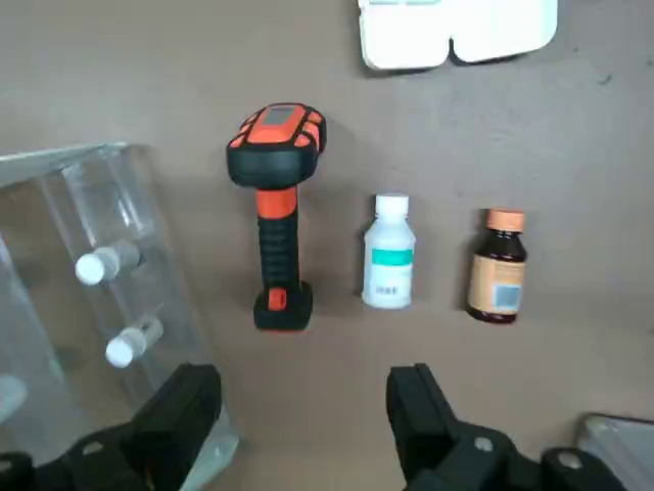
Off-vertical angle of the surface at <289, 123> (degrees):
23 degrees
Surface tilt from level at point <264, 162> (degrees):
4 degrees
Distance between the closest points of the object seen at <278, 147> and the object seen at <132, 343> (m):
0.13 m
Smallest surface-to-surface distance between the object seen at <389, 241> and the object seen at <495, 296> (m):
0.05 m
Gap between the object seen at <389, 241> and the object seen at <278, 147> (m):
0.04 m
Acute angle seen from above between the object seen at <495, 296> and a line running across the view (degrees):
87 degrees
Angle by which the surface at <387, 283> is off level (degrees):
6 degrees
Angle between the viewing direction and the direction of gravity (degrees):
14 degrees
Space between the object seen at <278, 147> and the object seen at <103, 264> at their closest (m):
0.14 m
